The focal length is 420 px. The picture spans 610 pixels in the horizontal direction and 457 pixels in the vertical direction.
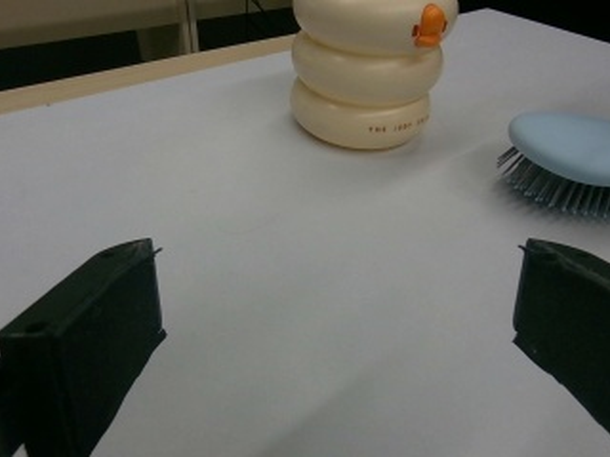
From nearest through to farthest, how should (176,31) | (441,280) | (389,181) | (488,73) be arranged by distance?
1. (441,280)
2. (389,181)
3. (488,73)
4. (176,31)

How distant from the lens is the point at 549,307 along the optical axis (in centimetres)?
8.5

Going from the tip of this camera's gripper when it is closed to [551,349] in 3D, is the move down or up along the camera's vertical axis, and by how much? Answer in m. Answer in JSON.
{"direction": "down", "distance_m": 0.018}

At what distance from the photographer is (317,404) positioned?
0.529 feet

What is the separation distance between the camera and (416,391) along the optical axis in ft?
0.55

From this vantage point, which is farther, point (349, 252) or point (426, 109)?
point (426, 109)

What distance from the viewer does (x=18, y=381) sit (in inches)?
2.40

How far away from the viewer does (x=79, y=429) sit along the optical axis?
6.5 centimetres

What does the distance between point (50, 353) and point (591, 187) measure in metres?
0.28

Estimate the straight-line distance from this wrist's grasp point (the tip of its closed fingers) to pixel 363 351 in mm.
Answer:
82

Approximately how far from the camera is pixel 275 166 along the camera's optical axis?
0.28 m

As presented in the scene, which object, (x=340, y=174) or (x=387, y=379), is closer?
(x=387, y=379)

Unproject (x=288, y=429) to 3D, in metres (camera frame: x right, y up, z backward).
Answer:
(-0.006, -0.075, -0.154)

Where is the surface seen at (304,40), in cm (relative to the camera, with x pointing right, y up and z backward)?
(-0.1, 12.1, -26.7)

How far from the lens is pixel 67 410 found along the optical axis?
0.06 metres

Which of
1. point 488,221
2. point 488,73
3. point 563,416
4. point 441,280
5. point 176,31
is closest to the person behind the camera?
point 563,416

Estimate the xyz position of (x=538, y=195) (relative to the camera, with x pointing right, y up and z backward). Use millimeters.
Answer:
(146, 21, -257)

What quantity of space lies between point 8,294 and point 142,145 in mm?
133

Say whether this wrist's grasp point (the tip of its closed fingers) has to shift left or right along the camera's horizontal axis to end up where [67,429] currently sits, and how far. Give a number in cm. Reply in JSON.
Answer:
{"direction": "left", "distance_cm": 4.6}

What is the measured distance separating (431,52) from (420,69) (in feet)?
0.04

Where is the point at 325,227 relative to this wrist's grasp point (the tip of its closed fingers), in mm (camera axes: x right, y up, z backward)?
(2, 8, -122)

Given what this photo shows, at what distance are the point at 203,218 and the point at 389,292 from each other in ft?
0.37

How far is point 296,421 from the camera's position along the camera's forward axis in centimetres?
15.6

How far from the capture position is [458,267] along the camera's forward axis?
0.22 metres

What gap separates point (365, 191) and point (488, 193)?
81mm

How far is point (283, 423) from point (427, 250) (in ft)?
0.40

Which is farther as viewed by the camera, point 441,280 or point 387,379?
point 441,280
